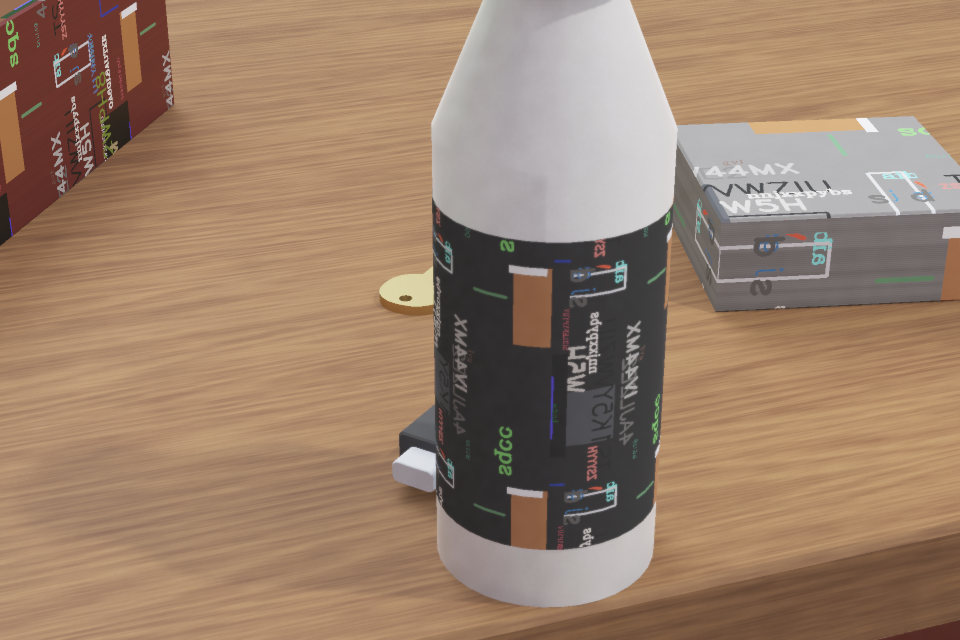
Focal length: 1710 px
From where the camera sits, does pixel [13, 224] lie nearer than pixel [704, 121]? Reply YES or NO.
YES.

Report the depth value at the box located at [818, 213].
About 48.0 centimeters.

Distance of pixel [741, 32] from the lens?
About 71.9 centimeters.

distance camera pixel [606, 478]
About 35.5 centimeters.

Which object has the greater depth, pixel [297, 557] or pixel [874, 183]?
Pixel [874, 183].

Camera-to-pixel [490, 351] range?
About 34.2 centimeters.

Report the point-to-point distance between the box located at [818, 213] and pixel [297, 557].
About 18.7 centimeters.

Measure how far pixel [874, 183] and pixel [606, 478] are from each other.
About 18.5 centimeters.

